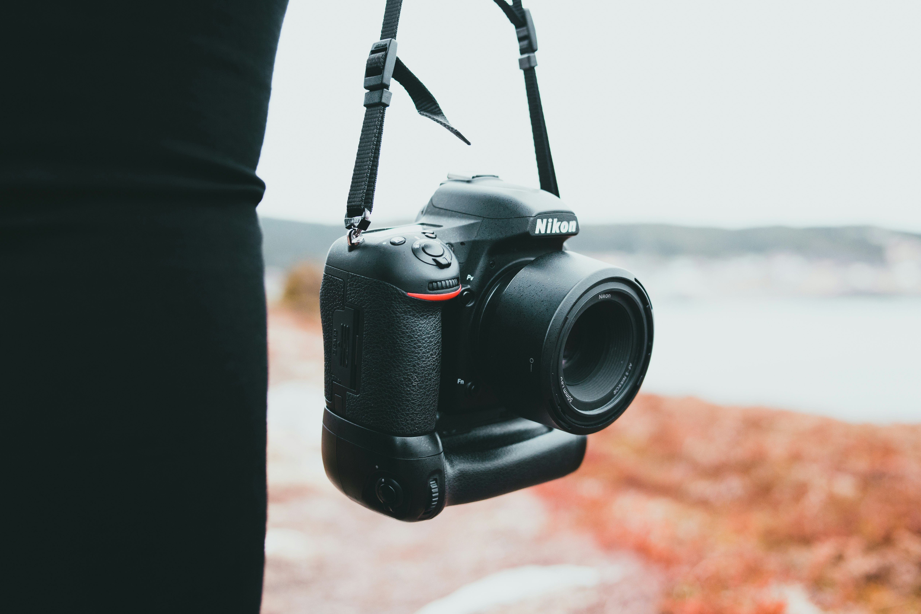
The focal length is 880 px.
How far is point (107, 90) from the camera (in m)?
0.220
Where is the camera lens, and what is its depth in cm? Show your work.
Pixel: (566, 340)
Edge pixels: (522, 264), (612, 421)
Size in the image = √((612 - 522)² + (421 - 264)²) = 181 px
True size ≈ 7.8 cm
Distance from the camera = focal length × true size / size in the image = 880 × 7.8 / 181 = 37.9 cm
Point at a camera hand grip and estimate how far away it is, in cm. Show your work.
Pixel: (506, 458)
Edge pixels: (446, 471), (584, 442)
Size in the image = √((584 - 446)² + (471 - 442)²) = 141 px
True size ≈ 6.4 cm
Distance from the camera = focal length × true size / size in the image = 880 × 6.4 / 141 = 39.9 cm
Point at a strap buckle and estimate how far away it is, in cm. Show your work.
Pixel: (379, 73)
Edge pixels: (374, 106), (385, 39)
Size in the image = √((385 - 374)² + (106 - 39)²) = 68 px
True size ≈ 2.6 cm
Distance from the camera = focal length × true size / size in the image = 880 × 2.6 / 68 = 33.6 cm
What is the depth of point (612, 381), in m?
0.394
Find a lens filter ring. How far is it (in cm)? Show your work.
Pixel: (600, 355)
Edge pixels: (581, 427), (618, 280)
Size in the image = √((618 - 581)² + (427 - 280)²) = 152 px
True size ≈ 6.8 cm
Distance from the camera = focal length × true size / size in the image = 880 × 6.8 / 152 = 39.4 cm
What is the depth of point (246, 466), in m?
0.236
